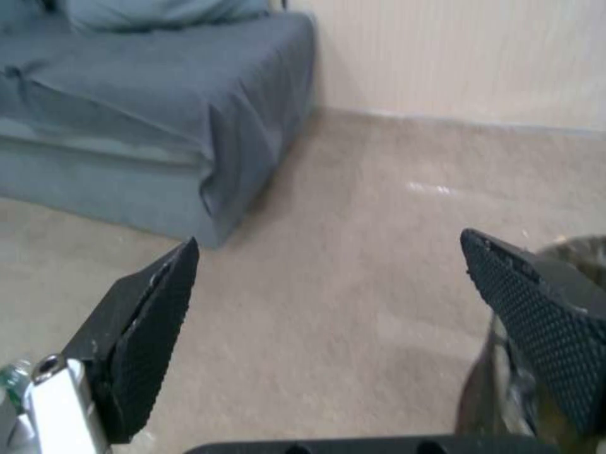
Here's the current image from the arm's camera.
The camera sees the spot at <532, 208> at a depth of 31.5 inches.
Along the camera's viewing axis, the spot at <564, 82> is 40.8 inches out.
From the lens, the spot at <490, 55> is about 41.9 inches away.
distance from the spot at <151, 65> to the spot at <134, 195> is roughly 9.1 inches
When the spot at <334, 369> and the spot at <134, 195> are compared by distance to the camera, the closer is the spot at <334, 369>.
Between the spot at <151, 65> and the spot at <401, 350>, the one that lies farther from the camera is the spot at <151, 65>.
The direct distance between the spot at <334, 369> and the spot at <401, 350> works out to 4.7 inches.
